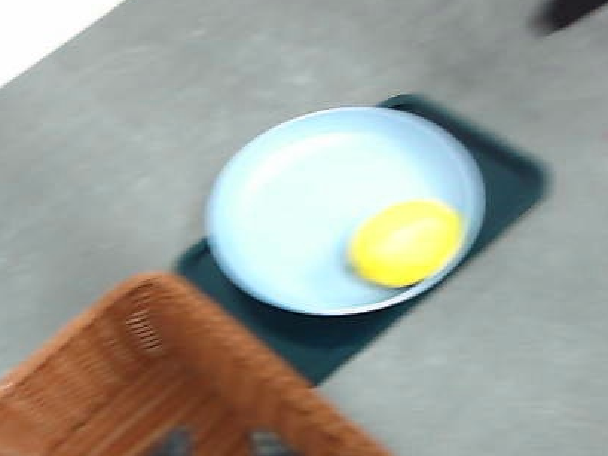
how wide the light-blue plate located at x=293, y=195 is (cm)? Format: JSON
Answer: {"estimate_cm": 21.3}
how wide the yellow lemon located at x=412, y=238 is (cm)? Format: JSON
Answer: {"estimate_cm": 5.6}
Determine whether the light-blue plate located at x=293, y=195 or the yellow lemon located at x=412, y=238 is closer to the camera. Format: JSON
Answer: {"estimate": "yellow lemon"}
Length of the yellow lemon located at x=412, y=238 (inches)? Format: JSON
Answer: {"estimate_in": 3.1}
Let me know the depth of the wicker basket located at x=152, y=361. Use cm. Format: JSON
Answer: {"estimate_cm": 50.6}
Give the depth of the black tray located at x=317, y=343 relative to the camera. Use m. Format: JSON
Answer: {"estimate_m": 0.485}
